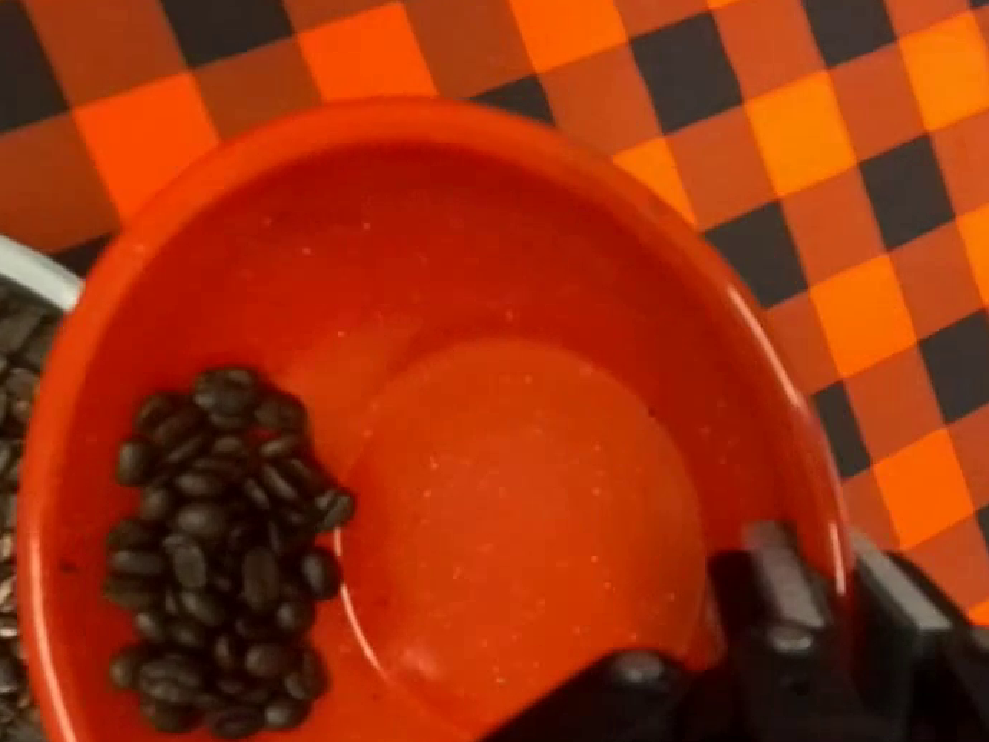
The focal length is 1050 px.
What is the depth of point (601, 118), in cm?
40.9
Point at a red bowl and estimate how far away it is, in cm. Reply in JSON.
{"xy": [400, 251], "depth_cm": 19.9}
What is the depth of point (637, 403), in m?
0.207
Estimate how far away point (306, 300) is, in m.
0.205
